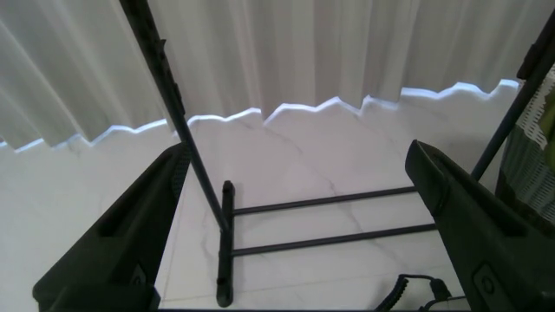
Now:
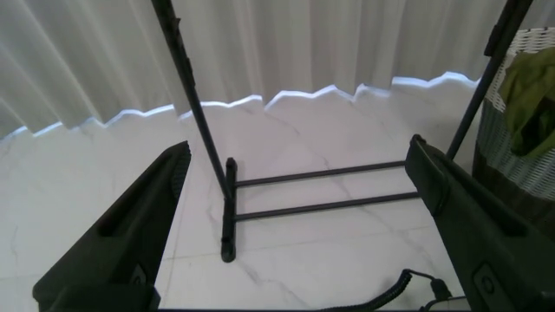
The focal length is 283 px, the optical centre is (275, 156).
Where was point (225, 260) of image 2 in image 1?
[221, 305]
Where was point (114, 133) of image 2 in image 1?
[101, 150]
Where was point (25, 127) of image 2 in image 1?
[5, 143]
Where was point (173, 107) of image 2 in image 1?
[165, 122]
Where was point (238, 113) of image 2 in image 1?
[236, 128]
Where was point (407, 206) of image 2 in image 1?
[422, 239]
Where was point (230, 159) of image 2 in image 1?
[227, 183]
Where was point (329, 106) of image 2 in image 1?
[334, 120]
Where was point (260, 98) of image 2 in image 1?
[259, 111]
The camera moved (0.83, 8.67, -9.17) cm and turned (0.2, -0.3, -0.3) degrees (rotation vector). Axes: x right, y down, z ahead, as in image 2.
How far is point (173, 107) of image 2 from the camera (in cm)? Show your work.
Match in image 1: (165, 122)
Lens distortion: small
With the camera's turn undone = (165, 122) rotated by (-0.2, 0.3, 0.3) degrees = (167, 122)
Parallax in y = 122 − 107 = 15 px
Pixels from centre = 122 − 156 = -34 px
Depth = (focal length × move down − pixels from centre × move ahead) ÷ parallax = (283 × 8.67 − (-34) × (-9.17)) ÷ 15 = (2453.61 − 311.78) ÷ 15 = 2141.83 ÷ 15 = 142.8 cm
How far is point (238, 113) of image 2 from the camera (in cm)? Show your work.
Match in image 1: (236, 128)
Lens distortion: small
With the camera's turn undone = (236, 128) rotated by (-0.2, 0.3, 0.3) degrees = (238, 129)
Parallax in y = 129 − 113 = 16 px
Pixels from centre = 129 − 156 = -27 px
Depth = (focal length × move down − pixels from centre × move ahead) ÷ parallax = (283 × 8.67 − (-27) × (-9.17)) ÷ 16 = (2453.61 − 247.59) ÷ 16 = 2206.02 ÷ 16 = 137.9 cm
